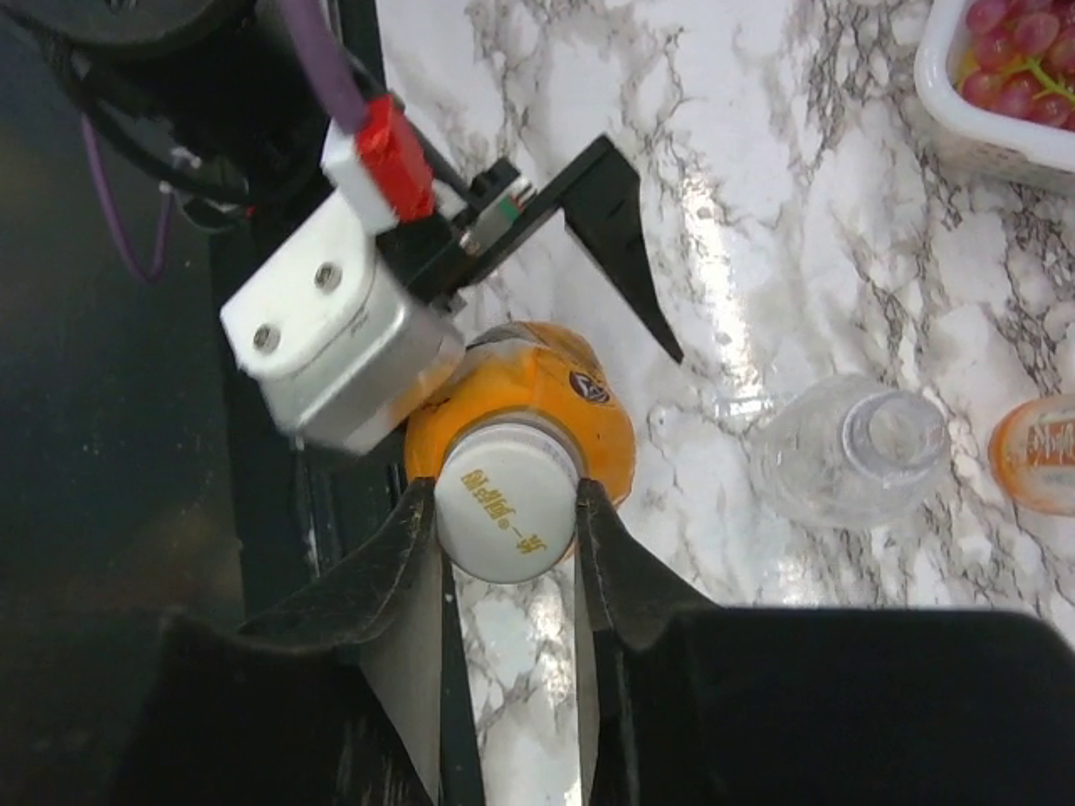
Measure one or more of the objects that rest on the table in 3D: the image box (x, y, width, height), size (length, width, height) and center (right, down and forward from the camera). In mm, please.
1. clear plastic bottle: [751, 376, 200, 151], [54, 53, 207], [127, 29, 308] mm

